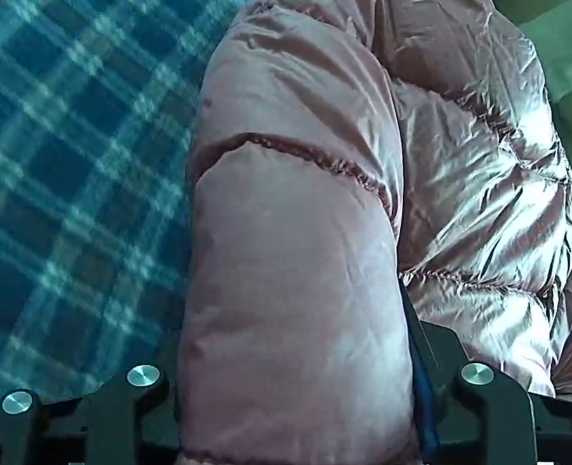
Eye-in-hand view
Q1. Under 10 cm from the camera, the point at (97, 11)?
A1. no

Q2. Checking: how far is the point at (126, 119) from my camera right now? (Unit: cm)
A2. 18.3 cm from the camera.

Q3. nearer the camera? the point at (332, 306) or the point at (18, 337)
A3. That would be the point at (332, 306).

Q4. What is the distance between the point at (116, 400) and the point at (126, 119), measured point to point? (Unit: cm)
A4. Looks like 14.2 cm.

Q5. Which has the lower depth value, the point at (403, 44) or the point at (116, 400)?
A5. The point at (116, 400), by the look of it.

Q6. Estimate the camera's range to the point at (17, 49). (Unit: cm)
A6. Approximately 14.8 cm.

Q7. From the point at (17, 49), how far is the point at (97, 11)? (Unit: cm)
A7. It comes to 5.2 cm.

